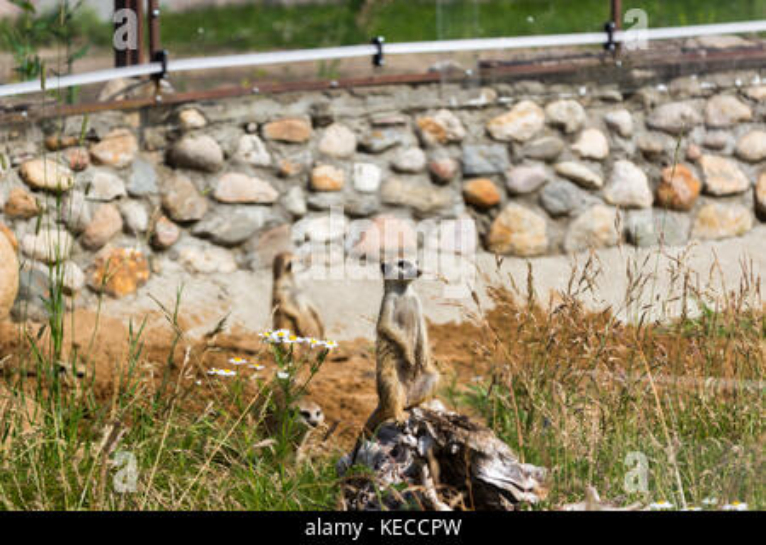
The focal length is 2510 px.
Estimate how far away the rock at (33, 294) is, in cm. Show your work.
Opposite edges: (30, 267), (30, 321)
True size ≈ 28.1 cm
Size in pixels = 321 − 267 = 54 px
Depth = focal length × true size ÷ size in pixels = 2510 × 28.1 ÷ 54 = 1306.1 cm
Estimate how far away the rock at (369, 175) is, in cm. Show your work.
Opposite edges: (352, 177), (382, 177)
True size ≈ 18.1 cm
Size in pixels = 382 − 352 = 30 px
Depth = focal length × true size ÷ size in pixels = 2510 × 18.1 ÷ 30 = 1514.4 cm
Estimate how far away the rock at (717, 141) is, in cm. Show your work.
Opposite edges: (702, 139), (732, 139)
True size ≈ 19.6 cm
Size in pixels = 732 − 702 = 30 px
Depth = focal length × true size ÷ size in pixels = 2510 × 19.6 ÷ 30 = 1639.9 cm
